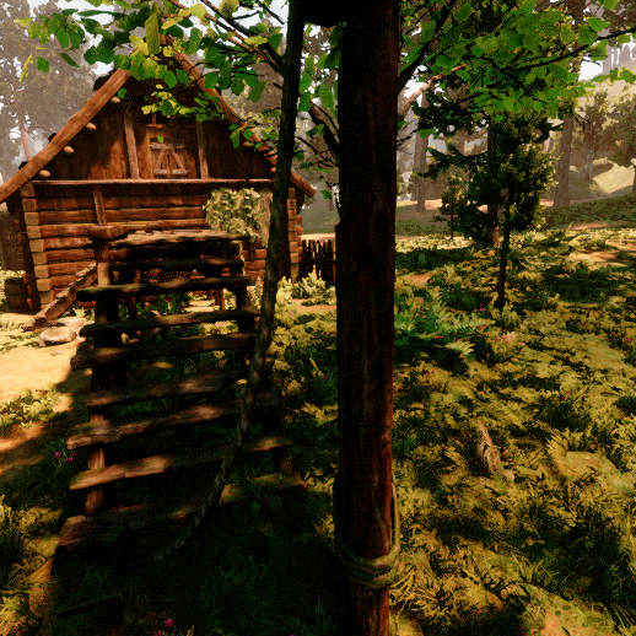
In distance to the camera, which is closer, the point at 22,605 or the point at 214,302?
the point at 22,605

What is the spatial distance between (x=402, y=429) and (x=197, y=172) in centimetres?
1135

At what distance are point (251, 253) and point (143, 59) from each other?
37.4ft

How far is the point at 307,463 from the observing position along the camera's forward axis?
3.31 metres

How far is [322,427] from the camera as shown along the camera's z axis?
11.9ft

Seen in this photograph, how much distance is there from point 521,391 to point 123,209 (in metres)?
11.4

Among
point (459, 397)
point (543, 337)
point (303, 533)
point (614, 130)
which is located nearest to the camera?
point (303, 533)

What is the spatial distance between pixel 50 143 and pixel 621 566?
43.8ft

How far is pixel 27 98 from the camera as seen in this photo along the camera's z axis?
60.0 metres

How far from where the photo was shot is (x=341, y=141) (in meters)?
1.58

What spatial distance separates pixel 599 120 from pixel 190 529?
4926 centimetres

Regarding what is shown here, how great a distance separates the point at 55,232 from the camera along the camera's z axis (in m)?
10.7

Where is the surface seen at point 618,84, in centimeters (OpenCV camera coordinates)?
(5101, -4009, 6992)

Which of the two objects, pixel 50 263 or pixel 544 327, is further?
pixel 50 263

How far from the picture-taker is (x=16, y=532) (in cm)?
280

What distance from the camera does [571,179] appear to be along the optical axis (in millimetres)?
39659

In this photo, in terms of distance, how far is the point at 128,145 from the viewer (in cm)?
1124

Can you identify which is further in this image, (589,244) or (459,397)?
(589,244)

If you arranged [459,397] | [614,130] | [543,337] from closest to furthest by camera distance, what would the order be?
[459,397] < [543,337] < [614,130]

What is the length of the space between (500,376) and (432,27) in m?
3.66

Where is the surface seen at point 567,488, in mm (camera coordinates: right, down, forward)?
(1848, 1264, 3084)

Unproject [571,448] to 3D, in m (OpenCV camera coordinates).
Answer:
(2.09, 1.08, 3.43)

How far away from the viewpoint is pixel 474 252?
42.2ft
